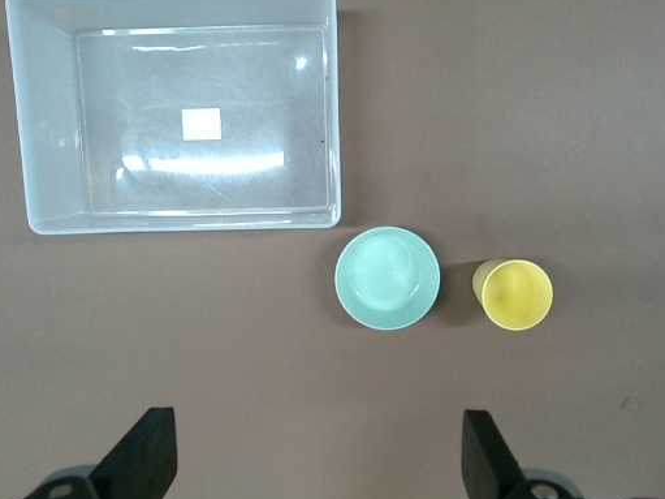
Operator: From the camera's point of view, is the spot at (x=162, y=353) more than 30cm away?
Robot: yes
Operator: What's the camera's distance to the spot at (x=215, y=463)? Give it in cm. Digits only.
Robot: 65.1
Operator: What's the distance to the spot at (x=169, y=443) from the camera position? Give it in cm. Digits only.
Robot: 15.1
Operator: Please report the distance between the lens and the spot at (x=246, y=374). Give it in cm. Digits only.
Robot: 63.5
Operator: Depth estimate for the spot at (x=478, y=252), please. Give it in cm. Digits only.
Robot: 61.1
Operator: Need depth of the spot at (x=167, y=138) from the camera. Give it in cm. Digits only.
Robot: 60.3
